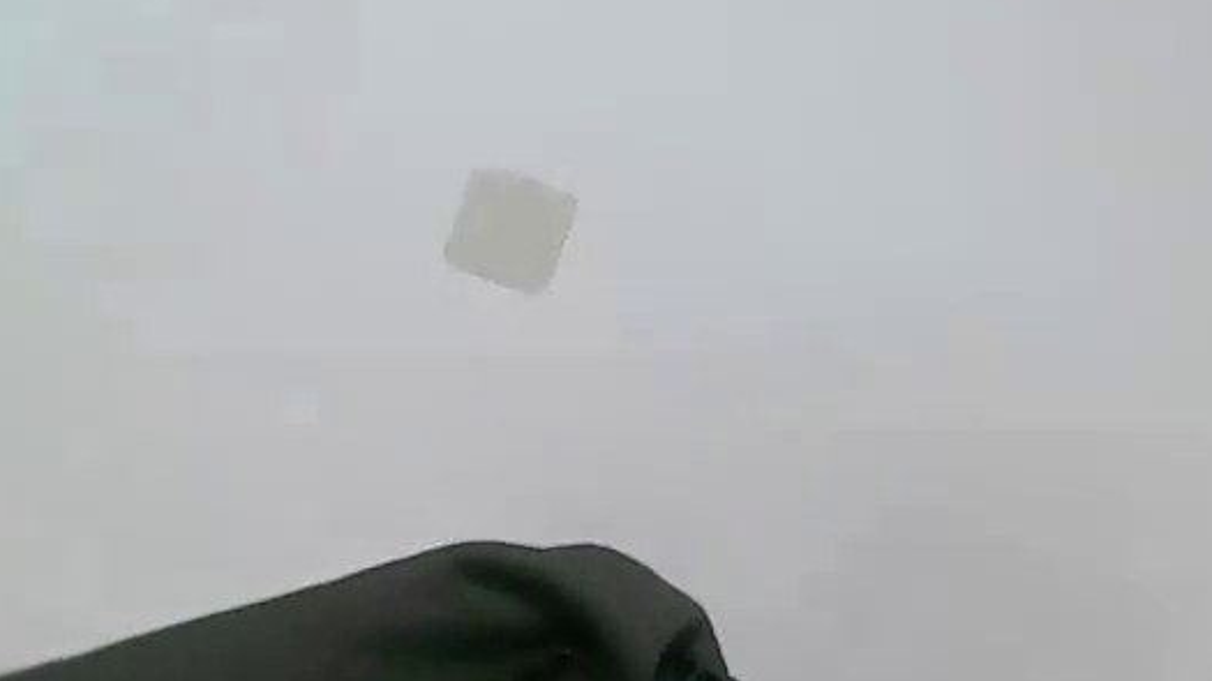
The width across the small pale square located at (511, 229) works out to 5.7 centimeters.
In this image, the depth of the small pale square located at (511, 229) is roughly 54.7 centimeters.
